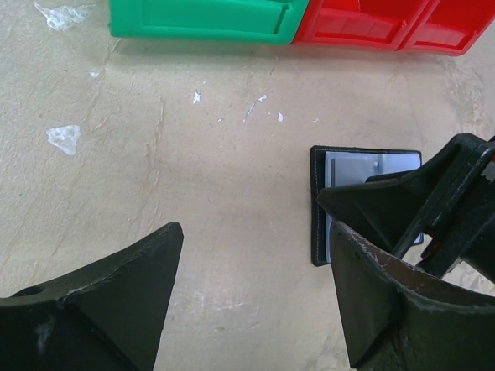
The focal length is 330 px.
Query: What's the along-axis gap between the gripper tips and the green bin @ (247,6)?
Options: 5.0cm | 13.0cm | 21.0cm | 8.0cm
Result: 13.0cm
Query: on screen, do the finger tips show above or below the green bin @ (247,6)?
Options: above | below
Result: below
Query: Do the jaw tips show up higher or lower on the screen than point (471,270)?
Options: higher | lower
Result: higher
